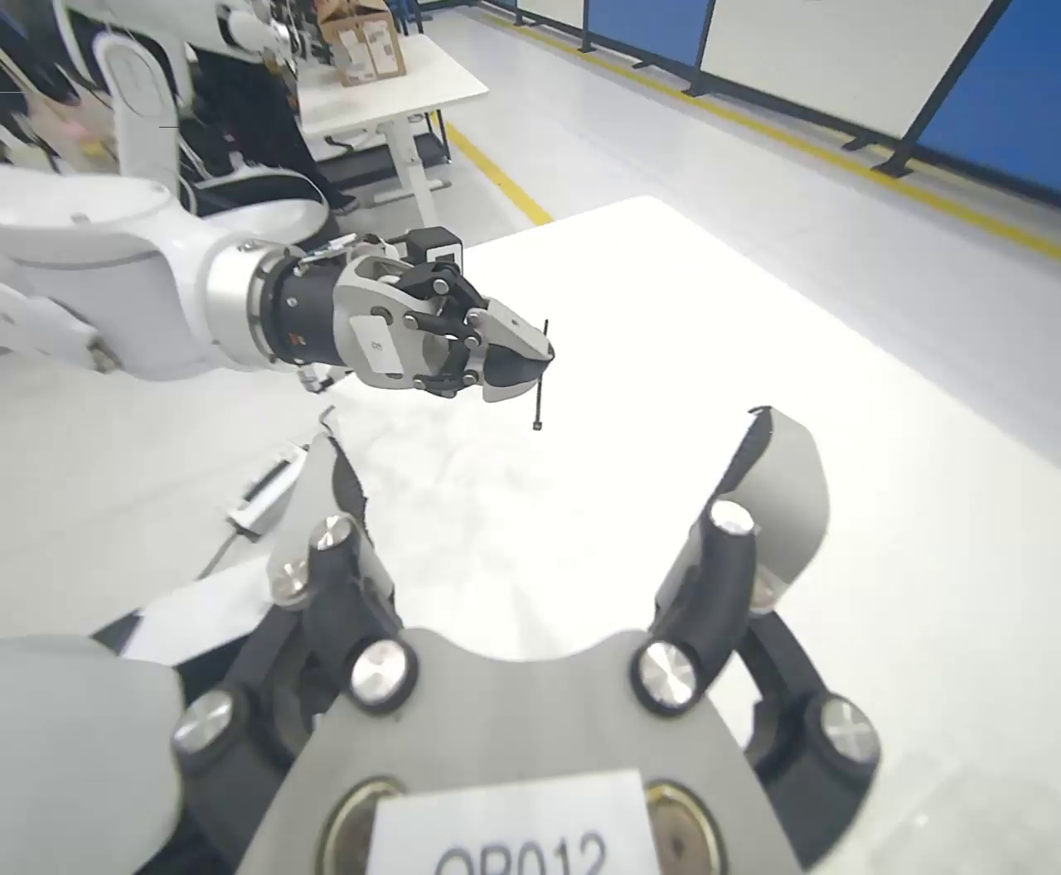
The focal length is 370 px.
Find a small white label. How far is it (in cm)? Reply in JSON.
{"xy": [370, 329], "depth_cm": 19.9}
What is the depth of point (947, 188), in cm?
153.3
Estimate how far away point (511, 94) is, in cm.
245.1
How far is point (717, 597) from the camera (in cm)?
6.7
